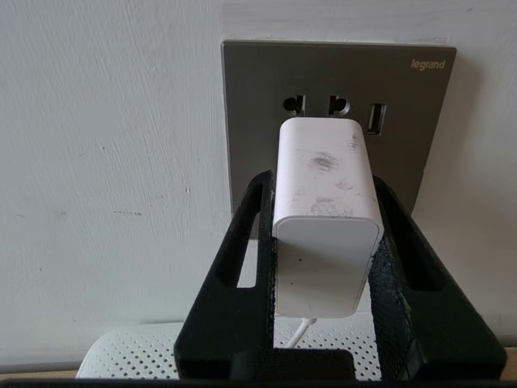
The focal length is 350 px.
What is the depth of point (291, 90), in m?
0.133
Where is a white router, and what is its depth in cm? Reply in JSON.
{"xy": [131, 355], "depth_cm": 19.5}
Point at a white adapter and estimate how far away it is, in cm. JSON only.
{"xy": [324, 215], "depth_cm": 9.3}
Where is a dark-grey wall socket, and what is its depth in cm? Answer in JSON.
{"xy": [400, 108], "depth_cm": 14.0}
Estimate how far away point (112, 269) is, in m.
0.184
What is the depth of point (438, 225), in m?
0.182
